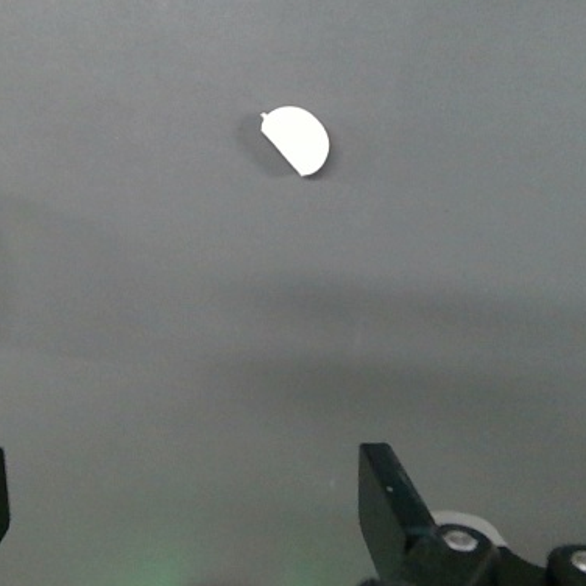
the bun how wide About 5 centimetres
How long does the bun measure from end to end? About 6 centimetres
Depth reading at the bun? About 53 centimetres
